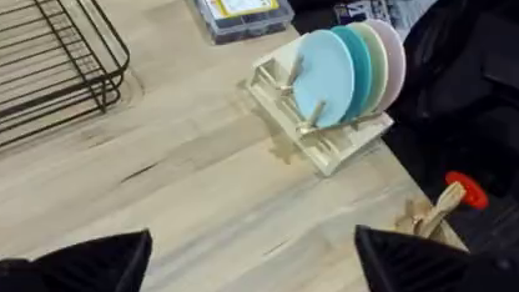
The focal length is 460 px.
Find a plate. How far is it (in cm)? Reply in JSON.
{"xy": [324, 80], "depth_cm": 54.6}
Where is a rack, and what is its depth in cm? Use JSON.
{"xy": [25, 68], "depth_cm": 61.3}
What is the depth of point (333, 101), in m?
0.540
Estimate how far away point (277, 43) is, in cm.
72.1
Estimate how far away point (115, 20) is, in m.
0.676
